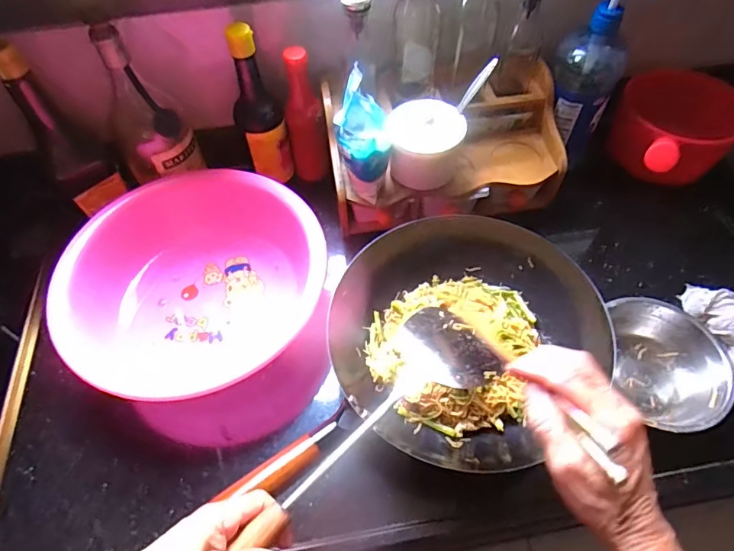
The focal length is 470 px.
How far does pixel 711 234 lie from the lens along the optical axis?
2.249 feet

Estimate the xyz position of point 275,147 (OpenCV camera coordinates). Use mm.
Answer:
(-134, -186, 683)

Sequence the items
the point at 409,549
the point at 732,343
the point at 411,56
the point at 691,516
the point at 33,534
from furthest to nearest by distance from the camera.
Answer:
the point at 691,516, the point at 409,549, the point at 411,56, the point at 732,343, the point at 33,534

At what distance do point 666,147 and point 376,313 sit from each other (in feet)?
1.37

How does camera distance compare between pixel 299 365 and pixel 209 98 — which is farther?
pixel 209 98

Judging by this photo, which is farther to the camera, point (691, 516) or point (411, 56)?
point (691, 516)

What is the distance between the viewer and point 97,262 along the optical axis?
59.0cm

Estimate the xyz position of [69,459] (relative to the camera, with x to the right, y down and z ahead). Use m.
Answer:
(-0.335, 0.207, 0.530)

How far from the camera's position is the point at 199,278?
0.65 metres

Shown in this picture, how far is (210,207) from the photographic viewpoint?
2.122ft

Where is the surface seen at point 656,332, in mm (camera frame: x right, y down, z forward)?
(345, 68, 561)

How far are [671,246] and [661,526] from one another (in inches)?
19.73

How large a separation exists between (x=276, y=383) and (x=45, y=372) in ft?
0.96

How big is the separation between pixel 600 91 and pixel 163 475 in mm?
729

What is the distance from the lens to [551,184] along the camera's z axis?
0.68m

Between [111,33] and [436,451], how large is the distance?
59.5 centimetres

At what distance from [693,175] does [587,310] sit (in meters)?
0.36

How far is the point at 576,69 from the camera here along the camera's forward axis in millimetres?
647

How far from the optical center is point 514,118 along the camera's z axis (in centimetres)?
69.6

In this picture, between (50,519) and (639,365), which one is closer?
(50,519)

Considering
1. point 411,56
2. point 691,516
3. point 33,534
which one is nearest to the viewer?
point 33,534

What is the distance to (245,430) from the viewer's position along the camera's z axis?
22.02 inches

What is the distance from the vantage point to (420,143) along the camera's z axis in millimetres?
584
